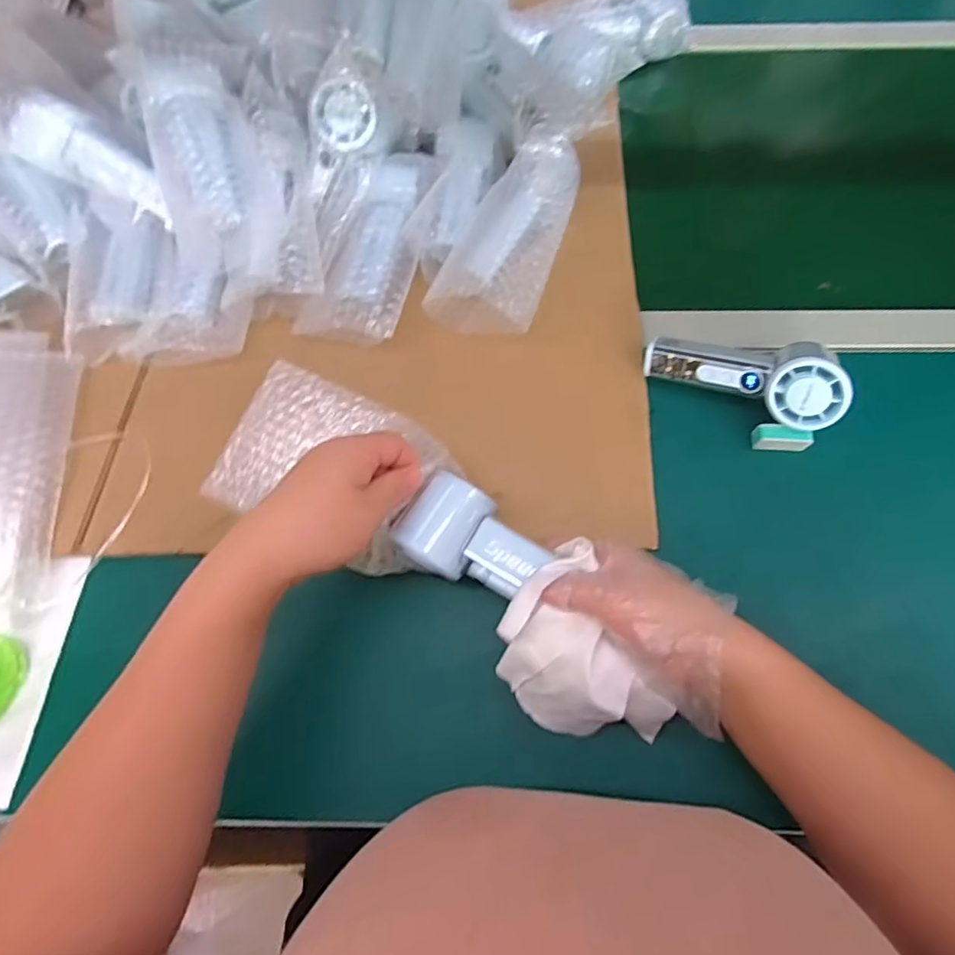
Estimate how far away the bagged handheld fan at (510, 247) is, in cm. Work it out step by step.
Endpoints: (564, 137), (466, 332)
Physical size ≈ 19.1 cm
Size in pixels = √((564 − 466)² + (332 − 137)²) = 218 px
Focal length ≈ 560 px
Distance from the camera = focal length × physical size ÷ size in pixels = 560 × 19.1 ÷ 218 = 49.1 cm
